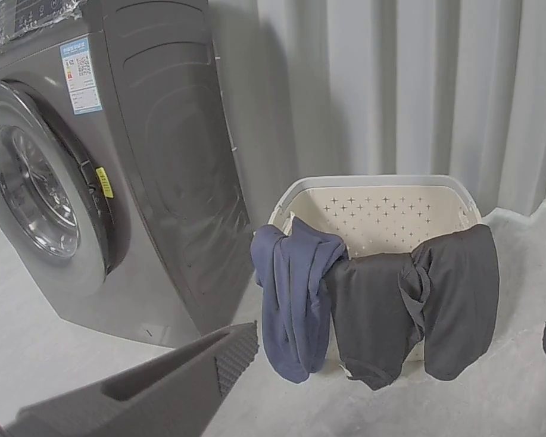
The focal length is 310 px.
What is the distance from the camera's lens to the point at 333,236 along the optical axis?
0.546 m

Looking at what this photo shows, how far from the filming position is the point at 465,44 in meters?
0.692

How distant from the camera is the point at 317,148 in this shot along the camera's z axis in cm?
98.0

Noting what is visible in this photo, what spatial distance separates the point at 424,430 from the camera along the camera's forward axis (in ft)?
1.647

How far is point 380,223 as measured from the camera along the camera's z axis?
71.5 centimetres

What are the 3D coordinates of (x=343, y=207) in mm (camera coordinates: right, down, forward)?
(163, -24, 722)

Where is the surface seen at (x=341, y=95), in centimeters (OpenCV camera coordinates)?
(19.6, -38.0, 90.3)

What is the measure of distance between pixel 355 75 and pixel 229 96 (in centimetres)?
38.2

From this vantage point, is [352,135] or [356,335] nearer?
[356,335]

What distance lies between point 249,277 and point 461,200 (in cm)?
66.1

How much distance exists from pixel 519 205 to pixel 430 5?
77.6cm

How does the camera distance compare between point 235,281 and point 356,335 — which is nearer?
point 356,335

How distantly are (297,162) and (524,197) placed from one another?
32.17 inches

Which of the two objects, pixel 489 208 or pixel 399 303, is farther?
pixel 489 208

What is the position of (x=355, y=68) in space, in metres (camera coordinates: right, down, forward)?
(0.216, -0.433, 0.811)

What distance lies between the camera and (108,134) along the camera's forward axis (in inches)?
19.17

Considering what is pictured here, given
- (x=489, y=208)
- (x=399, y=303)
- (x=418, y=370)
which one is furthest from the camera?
(x=489, y=208)

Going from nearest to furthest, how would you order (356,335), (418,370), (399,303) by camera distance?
(399,303) < (356,335) < (418,370)

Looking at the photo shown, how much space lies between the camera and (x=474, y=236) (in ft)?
1.340

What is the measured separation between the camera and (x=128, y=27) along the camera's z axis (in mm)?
474

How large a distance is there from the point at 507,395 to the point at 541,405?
2.99 inches

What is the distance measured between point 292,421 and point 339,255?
0.386m

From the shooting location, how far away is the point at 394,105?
33.90 inches
